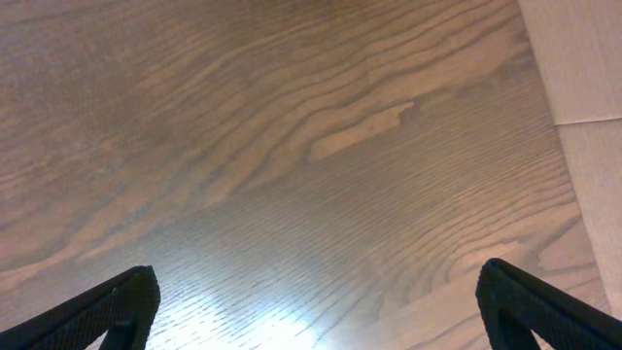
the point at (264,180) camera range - 298 millimetres
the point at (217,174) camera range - 290 millimetres
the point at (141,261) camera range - 282 millimetres
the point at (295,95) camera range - 298 millimetres
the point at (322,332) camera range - 316 millimetres
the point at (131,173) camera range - 277 millimetres
